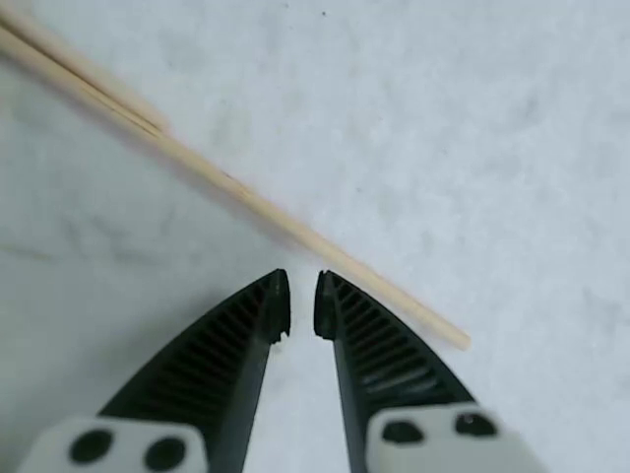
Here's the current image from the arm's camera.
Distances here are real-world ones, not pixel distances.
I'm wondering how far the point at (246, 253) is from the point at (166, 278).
1.1 inches.
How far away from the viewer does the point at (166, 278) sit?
5.8 inches.
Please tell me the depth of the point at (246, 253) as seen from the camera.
6.1 inches.
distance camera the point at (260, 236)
6.1 inches.
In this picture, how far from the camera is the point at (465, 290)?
7.0 inches.
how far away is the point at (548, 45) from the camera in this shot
7.5 inches.
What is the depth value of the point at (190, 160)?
5.9 inches.
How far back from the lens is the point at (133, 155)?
5.8 inches.
